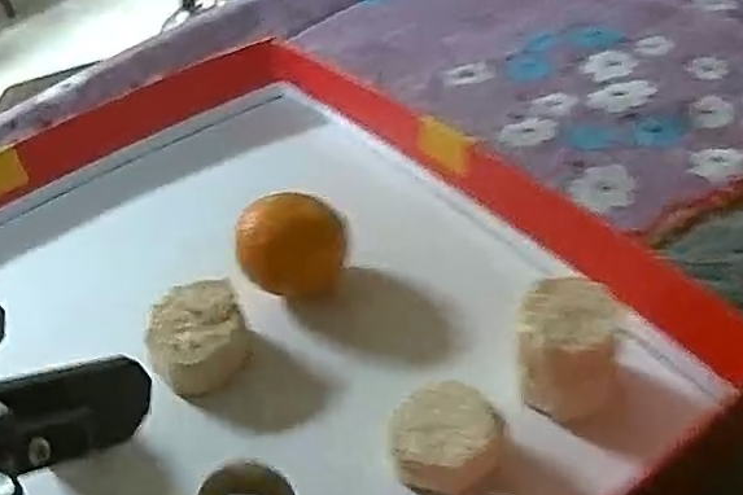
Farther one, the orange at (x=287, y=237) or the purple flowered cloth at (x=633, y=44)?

The purple flowered cloth.

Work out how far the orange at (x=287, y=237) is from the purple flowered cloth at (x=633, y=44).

About 20.7 centimeters.

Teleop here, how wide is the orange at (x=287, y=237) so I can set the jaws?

About 3.2 centimeters.

